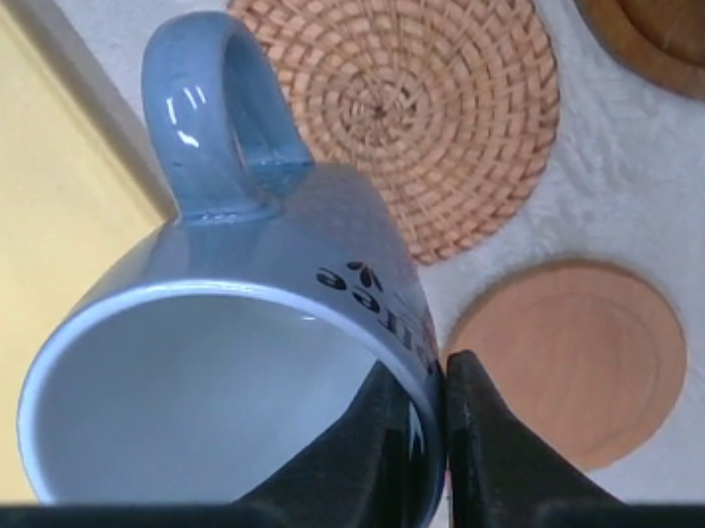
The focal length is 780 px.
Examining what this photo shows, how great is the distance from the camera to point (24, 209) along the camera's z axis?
0.26 m

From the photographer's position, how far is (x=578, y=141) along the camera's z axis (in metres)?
0.25

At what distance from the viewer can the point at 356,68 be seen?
235 mm

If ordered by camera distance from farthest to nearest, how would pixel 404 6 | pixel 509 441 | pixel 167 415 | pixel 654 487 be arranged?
pixel 654 487
pixel 404 6
pixel 167 415
pixel 509 441

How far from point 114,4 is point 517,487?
20.1 centimetres

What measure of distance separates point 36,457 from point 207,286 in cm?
4.4

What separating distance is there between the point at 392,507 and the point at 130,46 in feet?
0.65

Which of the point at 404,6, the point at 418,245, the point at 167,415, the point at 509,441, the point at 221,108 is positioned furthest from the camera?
the point at 418,245

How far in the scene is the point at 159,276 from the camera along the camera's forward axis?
11.7 centimetres

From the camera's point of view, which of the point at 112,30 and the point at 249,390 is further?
the point at 112,30

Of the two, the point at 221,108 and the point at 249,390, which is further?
the point at 249,390

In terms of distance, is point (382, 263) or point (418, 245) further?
point (418, 245)

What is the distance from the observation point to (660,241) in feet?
0.86

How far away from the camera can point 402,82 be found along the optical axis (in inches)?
9.30

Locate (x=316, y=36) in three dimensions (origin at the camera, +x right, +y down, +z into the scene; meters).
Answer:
(-0.010, -0.066, 0.232)

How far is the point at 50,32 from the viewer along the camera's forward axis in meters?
0.24

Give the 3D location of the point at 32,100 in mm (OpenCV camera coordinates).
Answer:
(-94, -49, 243)

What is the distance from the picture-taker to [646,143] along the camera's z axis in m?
0.25

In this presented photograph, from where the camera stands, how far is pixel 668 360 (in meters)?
0.28

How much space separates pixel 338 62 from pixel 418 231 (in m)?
0.06

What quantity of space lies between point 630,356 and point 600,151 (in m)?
0.08

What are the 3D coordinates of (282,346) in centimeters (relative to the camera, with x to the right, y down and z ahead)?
(-1.5, 1.8, 16.9)

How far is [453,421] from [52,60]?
18.2 centimetres
